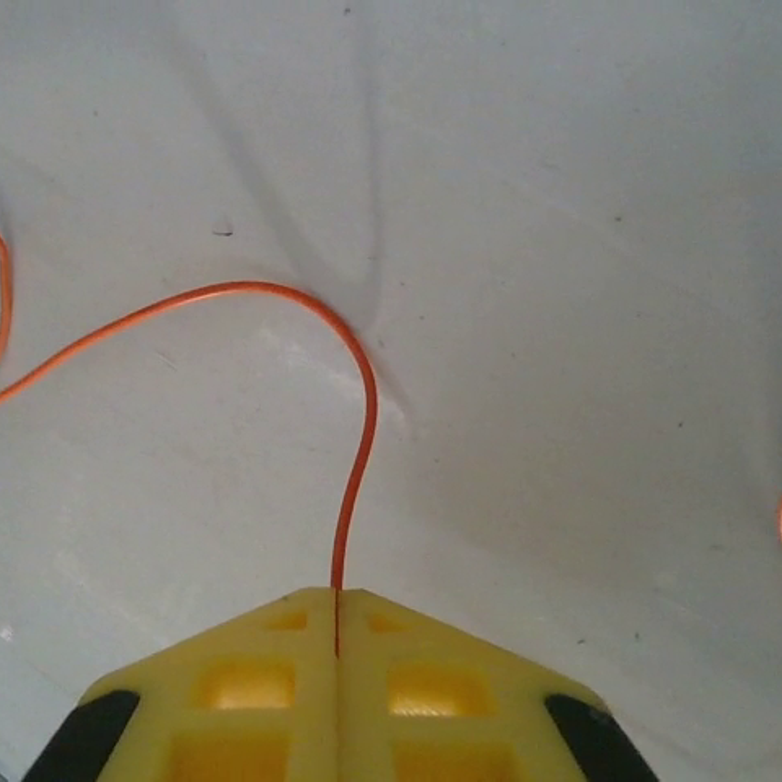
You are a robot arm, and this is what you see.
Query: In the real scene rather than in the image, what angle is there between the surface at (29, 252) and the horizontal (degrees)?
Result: 0
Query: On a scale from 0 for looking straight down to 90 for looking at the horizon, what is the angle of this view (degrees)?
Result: 28
